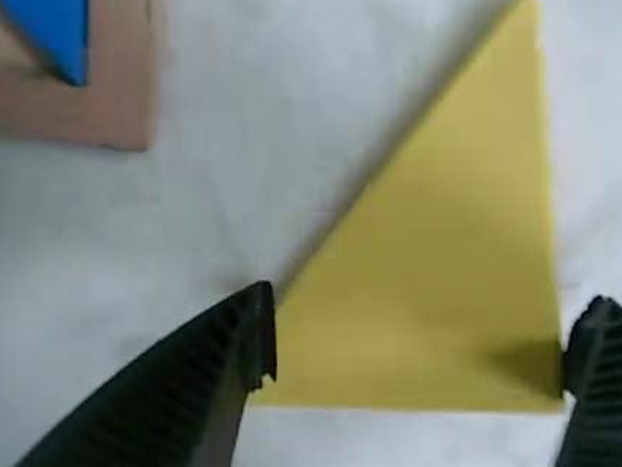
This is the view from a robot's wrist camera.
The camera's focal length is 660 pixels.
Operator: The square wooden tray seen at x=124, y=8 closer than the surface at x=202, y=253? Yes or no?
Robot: Yes.
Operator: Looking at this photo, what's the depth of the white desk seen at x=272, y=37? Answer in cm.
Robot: About 10.5 cm from the camera.
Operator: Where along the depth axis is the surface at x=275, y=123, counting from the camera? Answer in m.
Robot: About 0.112 m.
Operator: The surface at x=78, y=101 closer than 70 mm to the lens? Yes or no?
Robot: No.
